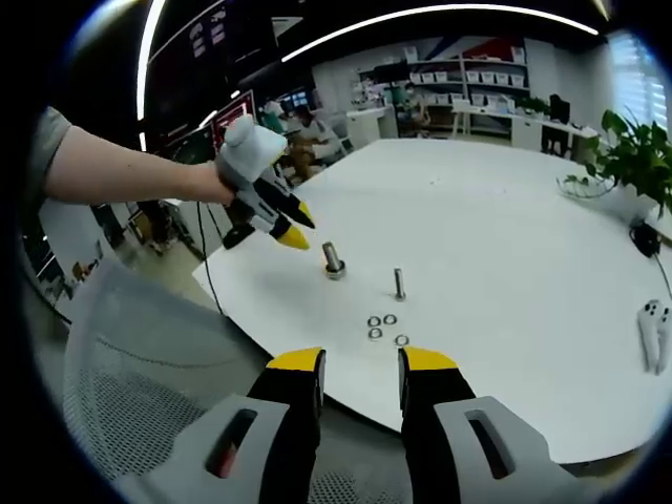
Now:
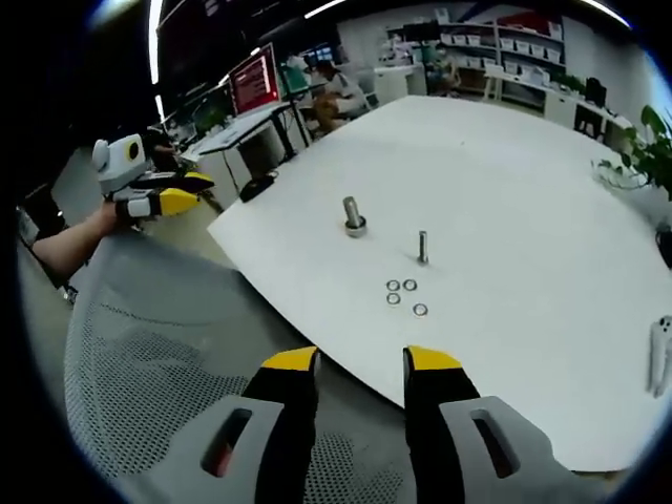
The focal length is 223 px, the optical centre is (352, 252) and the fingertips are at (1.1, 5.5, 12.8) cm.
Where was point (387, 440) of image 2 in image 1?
[386, 463]
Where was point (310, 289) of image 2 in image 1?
[296, 330]
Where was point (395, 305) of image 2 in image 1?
[377, 338]
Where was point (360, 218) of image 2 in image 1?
[339, 262]
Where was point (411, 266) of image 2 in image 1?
[389, 302]
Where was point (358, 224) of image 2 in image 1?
[338, 267]
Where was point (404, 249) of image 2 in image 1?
[382, 287]
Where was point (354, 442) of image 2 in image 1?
[353, 472]
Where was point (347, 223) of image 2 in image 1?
[327, 266]
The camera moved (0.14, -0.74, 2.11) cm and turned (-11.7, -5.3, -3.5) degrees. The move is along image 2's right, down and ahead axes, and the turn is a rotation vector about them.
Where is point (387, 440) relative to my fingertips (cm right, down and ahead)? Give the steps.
In image 1: (386, 463)
Lens distortion: too large to triangulate
Depth ≈ 16.0 cm
Right of the camera ≈ 3.6 cm
Down from the camera ≈ 18.7 cm
From the fingertips = (right, down, depth) - fingertips = (3.6, 18.7, 16.0) - (1.1, 5.5, 12.8) = (2.5, 13.2, 3.2) cm
Is that point where the fingertips would close? no
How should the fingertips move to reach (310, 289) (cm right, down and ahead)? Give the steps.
In image 1: (296, 330)
Lens distortion: too large to triangulate
Depth ≈ 32.6 cm
Right of the camera ≈ -6.3 cm
Down from the camera ≈ 5.5 cm
From the fingertips = (right, down, depth) - fingertips = (-6.3, 5.5, 32.6) - (1.1, 5.5, 12.8) = (-7.4, 0.0, 19.8) cm
Is that point where the fingertips would close? no
